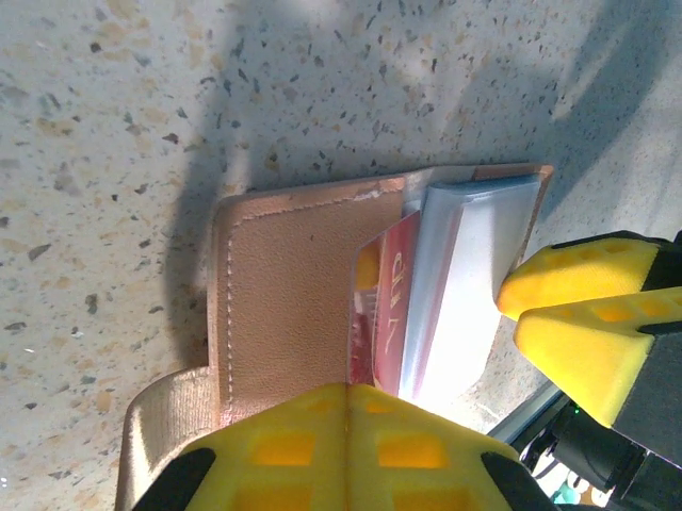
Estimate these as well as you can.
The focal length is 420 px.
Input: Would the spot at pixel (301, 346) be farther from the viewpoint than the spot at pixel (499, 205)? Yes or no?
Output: no
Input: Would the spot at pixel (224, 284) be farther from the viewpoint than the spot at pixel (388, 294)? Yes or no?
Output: no
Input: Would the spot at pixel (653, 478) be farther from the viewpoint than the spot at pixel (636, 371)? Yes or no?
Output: yes
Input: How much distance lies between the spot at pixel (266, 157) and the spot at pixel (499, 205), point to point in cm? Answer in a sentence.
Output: Between the spot at pixel (266, 157) and the spot at pixel (499, 205), the distance is 8.9 cm.
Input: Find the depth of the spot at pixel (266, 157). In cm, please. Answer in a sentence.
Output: Along the camera's viewing axis, the spot at pixel (266, 157) is 9.3 cm out.
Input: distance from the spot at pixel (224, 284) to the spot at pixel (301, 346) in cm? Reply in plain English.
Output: Straight-line distance, the spot at pixel (224, 284) to the spot at pixel (301, 346): 3.1 cm.
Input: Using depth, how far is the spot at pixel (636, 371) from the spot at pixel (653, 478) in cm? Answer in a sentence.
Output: The spot at pixel (636, 371) and the spot at pixel (653, 478) sit about 33.1 cm from each other.
